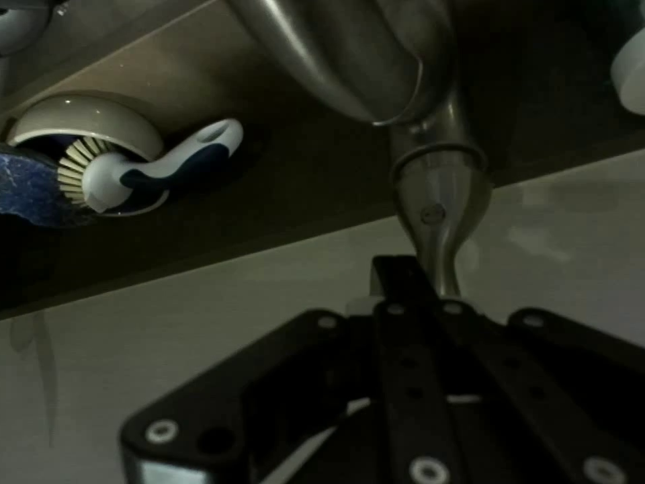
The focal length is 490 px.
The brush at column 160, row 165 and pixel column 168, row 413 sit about 324 millimetres from each other.
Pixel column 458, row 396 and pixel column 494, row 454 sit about 26 millimetres from each other.
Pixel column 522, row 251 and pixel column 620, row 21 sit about 139 millimetres from each other.
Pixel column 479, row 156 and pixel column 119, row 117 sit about 280 millimetres from each other.
